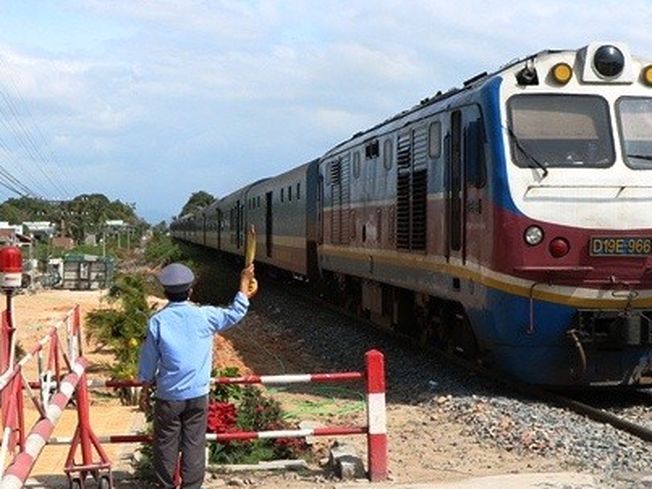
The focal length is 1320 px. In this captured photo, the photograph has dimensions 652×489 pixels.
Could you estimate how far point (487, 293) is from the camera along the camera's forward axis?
12642 mm

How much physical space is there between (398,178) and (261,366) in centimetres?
386

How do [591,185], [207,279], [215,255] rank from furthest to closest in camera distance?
[215,255], [207,279], [591,185]

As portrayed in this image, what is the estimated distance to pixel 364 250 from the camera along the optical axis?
63.2 feet

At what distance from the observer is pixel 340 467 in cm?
930

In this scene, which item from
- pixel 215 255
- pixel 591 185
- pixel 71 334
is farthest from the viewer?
pixel 215 255

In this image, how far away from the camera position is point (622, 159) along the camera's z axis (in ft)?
40.9

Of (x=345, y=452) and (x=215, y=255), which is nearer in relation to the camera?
(x=345, y=452)

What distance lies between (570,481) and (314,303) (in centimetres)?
1904

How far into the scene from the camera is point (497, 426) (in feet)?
36.5

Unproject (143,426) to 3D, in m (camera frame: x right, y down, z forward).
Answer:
(-1.74, 1.73, 12.43)

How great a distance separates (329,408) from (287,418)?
2146 millimetres

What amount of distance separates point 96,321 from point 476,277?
723cm

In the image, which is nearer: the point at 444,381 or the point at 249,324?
the point at 444,381

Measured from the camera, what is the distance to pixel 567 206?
1218 cm

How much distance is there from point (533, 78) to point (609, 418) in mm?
3326

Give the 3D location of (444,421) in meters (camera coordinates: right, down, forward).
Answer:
(1.06, 1.60, 11.86)

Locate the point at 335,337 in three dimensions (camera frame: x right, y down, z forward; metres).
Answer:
(0.15, 1.48, 20.88)

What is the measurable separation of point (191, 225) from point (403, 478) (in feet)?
160

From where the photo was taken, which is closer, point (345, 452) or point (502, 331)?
point (345, 452)

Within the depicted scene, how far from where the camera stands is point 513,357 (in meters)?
12.7

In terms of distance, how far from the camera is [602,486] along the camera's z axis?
28.9ft

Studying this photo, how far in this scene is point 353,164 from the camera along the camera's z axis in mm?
20394
